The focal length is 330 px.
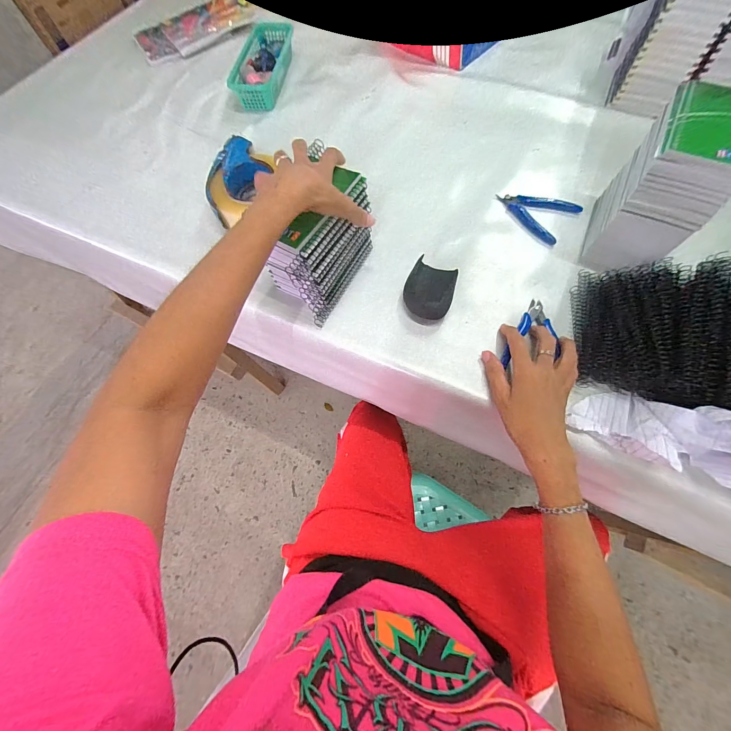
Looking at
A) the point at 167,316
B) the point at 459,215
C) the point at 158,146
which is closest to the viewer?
the point at 167,316

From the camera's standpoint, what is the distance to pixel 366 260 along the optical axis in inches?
19.19

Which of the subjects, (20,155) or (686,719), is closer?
(20,155)

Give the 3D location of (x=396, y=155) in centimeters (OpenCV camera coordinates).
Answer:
(5.3, -36.2, 56.6)

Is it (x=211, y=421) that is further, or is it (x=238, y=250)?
(x=211, y=421)

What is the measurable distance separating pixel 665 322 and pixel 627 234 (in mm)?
122

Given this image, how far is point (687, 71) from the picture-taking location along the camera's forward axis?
504 mm

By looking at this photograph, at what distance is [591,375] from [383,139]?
1.673 feet

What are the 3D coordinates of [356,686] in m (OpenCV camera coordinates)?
(-0.007, 0.226, 0.231)

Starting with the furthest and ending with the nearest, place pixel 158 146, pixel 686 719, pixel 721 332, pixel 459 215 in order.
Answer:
pixel 686 719
pixel 158 146
pixel 459 215
pixel 721 332

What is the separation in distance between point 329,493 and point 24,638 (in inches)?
17.59

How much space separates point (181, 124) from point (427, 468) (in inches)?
43.77

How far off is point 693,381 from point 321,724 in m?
0.439

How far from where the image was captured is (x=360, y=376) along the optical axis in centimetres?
49.3

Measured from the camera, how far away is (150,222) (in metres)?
0.529

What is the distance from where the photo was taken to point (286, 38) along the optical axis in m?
0.640

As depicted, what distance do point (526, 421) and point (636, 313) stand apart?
19.1cm

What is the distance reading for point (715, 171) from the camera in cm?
31.5

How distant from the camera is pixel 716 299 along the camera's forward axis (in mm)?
354

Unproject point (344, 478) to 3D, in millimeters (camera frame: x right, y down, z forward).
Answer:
(-36, 196, 571)

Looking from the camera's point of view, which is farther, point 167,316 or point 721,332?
point 721,332

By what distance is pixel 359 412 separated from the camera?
0.695 meters

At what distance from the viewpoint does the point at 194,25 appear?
71.1 cm
